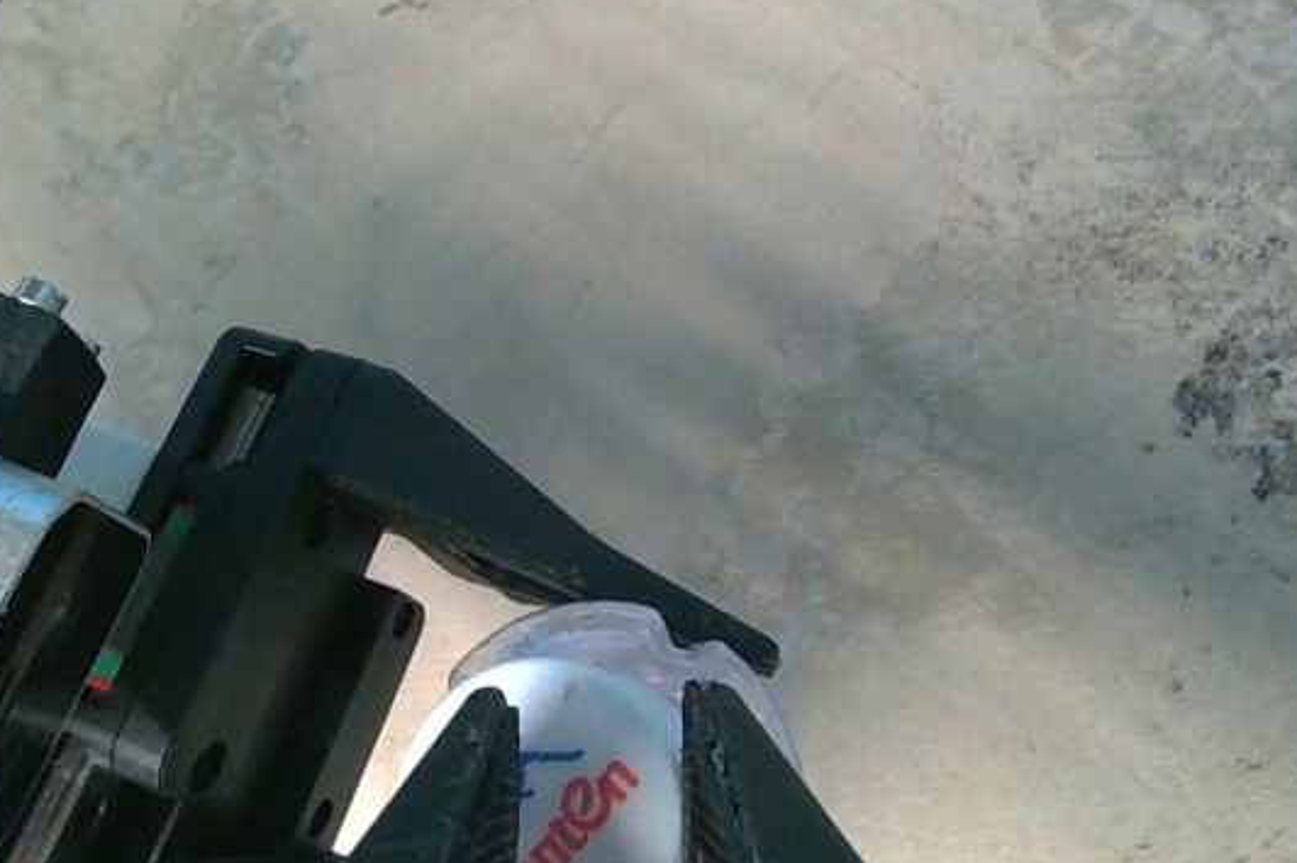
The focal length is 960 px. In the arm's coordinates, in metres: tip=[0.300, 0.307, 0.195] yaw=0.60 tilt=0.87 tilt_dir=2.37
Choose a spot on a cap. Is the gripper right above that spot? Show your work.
Cap: pixel (593, 832)
Where the gripper would land: (626, 740)
Gap right in the picture ≈ -0.003 m
Gap up in the picture ≈ -0.010 m
Picture right, in the arm's axes = (cos(yaw), sin(yaw)) = (cos(0.60), sin(0.60)) = (0.825, 0.565)
Picture up, in the arm's axes = (-sin(yaw), cos(yaw)) = (-0.565, 0.825)
Move = gap right × picture right + gap up × picture up = -0.003 × (0.825, 0.565) + (-0.010) × (-0.565, 0.825) = (0.003, -0.010) m
Goal = tip + move = (0.300, 0.307) + (0.003, -0.010) = (0.303, 0.297) m
Length of the move = √(0.003² + (-0.010)²) = 0.010 m
Lined up (within 0.02 m)? 0.010 < 0.02, so yes
